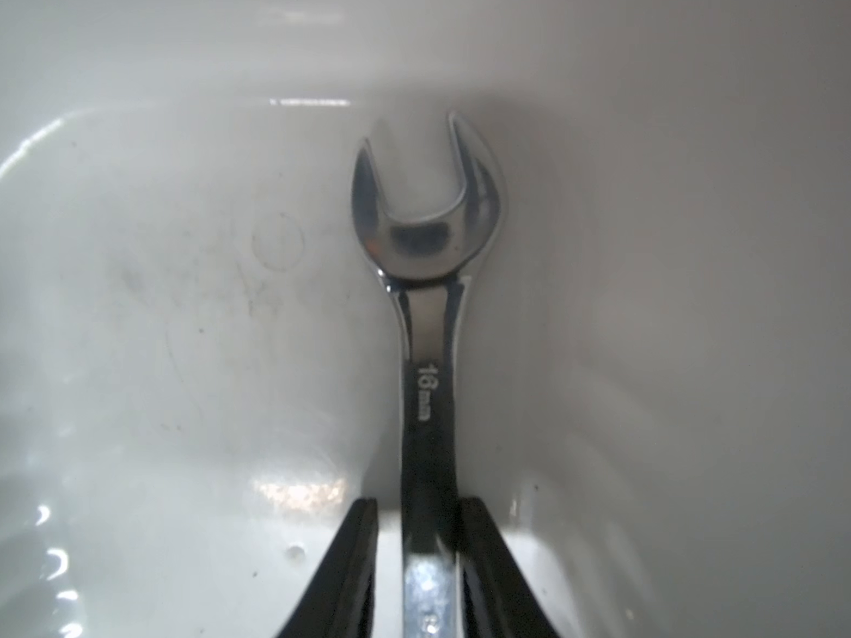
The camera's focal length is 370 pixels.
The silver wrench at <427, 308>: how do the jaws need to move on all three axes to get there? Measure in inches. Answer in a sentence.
It needs 0.2 in to the right, 2.1 in up and 0.3 in forward.
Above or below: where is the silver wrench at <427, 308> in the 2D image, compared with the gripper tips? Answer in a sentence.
In the 2D image, the silver wrench at <427, 308> is above the gripper tips.
